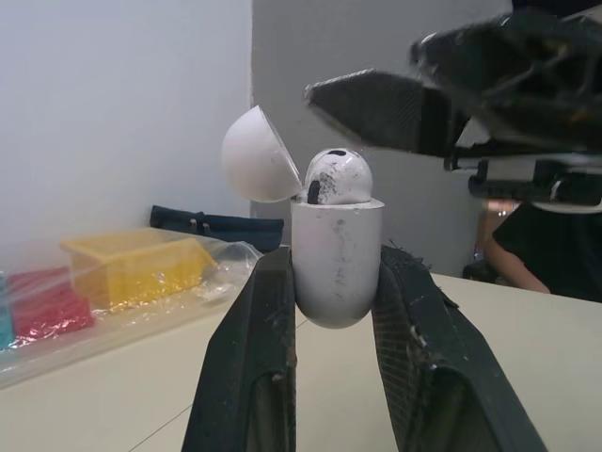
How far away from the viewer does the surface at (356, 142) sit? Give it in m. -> about 0.125 m
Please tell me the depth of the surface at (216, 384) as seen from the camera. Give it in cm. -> about 5.8 cm
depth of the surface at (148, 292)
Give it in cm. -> about 46.0 cm
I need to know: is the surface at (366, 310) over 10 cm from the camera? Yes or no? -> no
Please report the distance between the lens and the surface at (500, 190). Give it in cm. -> about 12.7 cm
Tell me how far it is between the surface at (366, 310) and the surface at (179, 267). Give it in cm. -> about 45.6 cm
